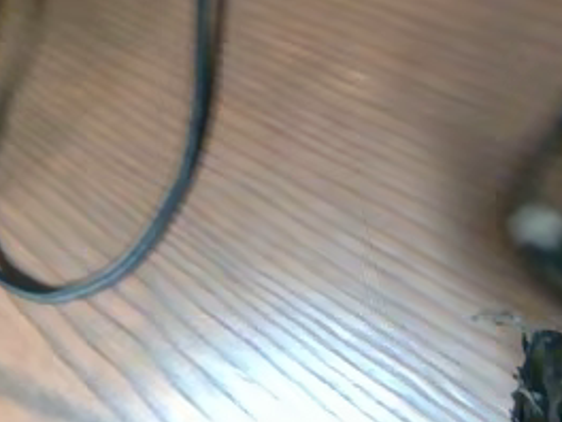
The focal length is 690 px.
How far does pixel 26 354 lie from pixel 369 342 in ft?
0.392

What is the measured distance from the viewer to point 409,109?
0.626ft

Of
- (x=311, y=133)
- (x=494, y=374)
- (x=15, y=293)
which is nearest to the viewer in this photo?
(x=494, y=374)

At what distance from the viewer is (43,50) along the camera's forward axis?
0.249 meters

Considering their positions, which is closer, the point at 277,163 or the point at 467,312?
the point at 467,312

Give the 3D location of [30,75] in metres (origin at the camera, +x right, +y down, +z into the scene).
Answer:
(-0.094, -0.051, 0.249)

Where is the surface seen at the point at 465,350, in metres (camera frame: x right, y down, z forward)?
(0.045, 0.034, 0.178)

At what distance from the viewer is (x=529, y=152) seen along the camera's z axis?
177 millimetres

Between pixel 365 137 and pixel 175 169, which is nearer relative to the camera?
pixel 365 137

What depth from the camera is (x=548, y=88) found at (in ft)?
0.582

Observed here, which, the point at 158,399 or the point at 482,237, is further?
the point at 158,399

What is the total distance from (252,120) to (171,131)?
29 millimetres

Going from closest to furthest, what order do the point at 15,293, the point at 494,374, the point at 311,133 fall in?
the point at 494,374, the point at 311,133, the point at 15,293

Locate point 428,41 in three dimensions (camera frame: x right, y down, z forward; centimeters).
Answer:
(4.0, -4.7, 19.1)

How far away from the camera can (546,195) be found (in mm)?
175

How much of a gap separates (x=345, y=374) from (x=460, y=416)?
3.0 centimetres

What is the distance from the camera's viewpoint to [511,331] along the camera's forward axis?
0.174 metres

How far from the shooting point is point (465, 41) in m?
0.187

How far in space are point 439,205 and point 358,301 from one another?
33mm

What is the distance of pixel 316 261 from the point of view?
0.196 meters

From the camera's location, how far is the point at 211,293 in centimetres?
20.8

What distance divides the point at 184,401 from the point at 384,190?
0.085 meters
